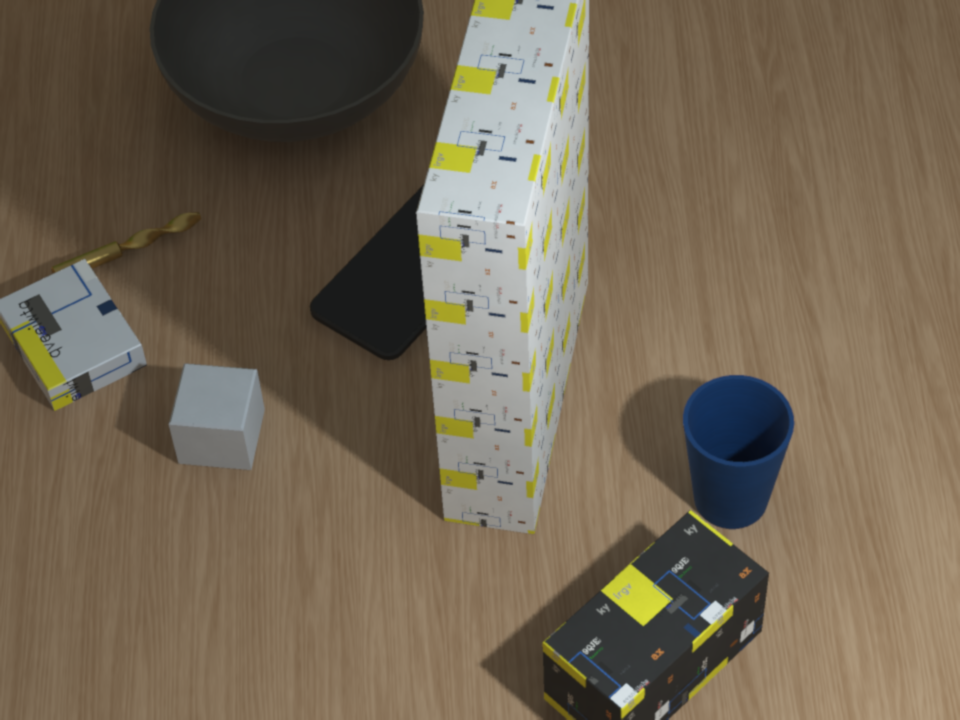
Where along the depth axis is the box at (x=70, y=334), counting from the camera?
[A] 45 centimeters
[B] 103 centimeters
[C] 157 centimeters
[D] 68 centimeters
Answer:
[C]
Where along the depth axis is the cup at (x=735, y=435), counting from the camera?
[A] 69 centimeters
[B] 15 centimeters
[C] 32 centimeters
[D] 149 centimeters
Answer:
[D]
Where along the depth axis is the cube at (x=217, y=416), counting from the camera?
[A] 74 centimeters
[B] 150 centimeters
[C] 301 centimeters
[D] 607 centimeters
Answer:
[B]
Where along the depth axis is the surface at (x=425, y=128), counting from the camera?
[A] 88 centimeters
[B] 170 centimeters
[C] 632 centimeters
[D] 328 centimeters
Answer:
[B]
